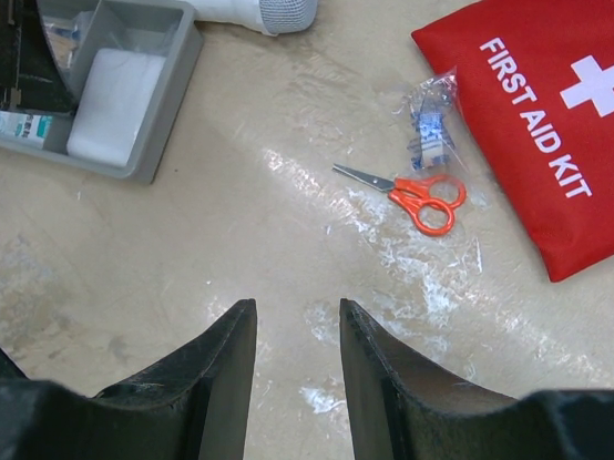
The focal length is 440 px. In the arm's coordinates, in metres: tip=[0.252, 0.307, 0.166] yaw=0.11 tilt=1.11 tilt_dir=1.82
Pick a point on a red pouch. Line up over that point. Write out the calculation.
Red pouch: at (558, 118)
Where the gripper would land: (357, 330)
Offset right in the picture ≈ 0.126 m
Offset up in the picture ≈ 0.119 m
Picture right, in the arm's axes = (cos(yaw), sin(yaw)) = (cos(0.11), sin(0.11)) = (0.994, 0.110)
Picture up, in the arm's axes = (-sin(yaw), cos(yaw)) = (-0.110, 0.994)
Move = offset right × picture right + offset up × picture up = 0.126 × (0.994, 0.110) + 0.119 × (-0.110, 0.994) = (0.112, 0.132) m
Goal = tip + move = (0.252, 0.307) + (0.112, 0.132) = (0.364, 0.439) m
Length of the move = √(0.112² + 0.132²) = 0.173 m
Lined up already (within 0.02 m)? 0.173 ≥ 0.02, so no
